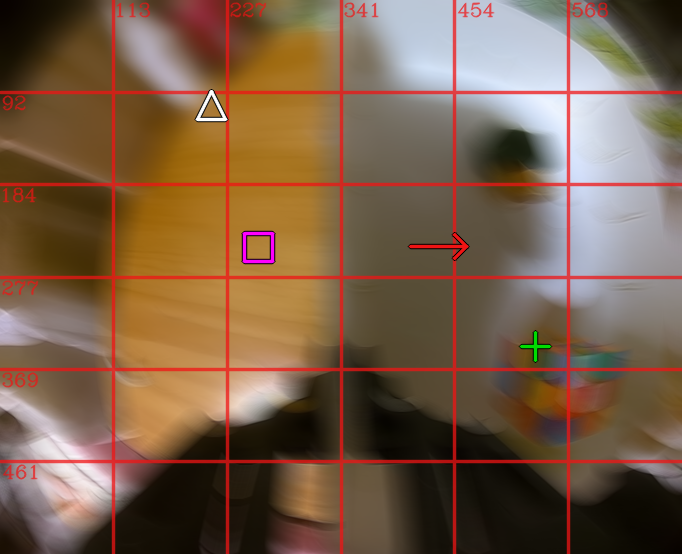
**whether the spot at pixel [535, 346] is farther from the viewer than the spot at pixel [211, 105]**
no

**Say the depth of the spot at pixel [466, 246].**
about 7 in

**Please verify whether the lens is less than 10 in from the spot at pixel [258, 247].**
yes

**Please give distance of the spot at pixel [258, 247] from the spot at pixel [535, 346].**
about 9 in

